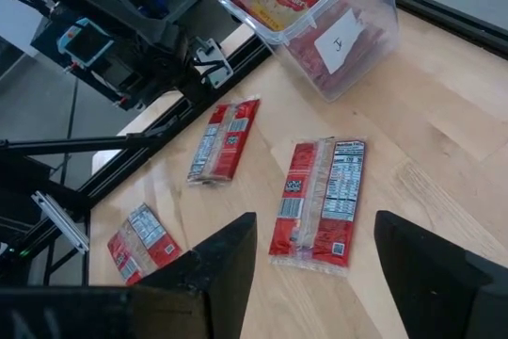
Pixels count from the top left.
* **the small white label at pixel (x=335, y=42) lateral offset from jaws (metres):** 0.05 to the right
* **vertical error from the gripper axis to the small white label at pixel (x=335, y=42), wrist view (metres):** 0.07 up
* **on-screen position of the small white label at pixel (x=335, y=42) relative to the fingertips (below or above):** above
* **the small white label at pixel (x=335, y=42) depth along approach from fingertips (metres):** 0.32
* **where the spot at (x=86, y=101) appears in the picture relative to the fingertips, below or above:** above
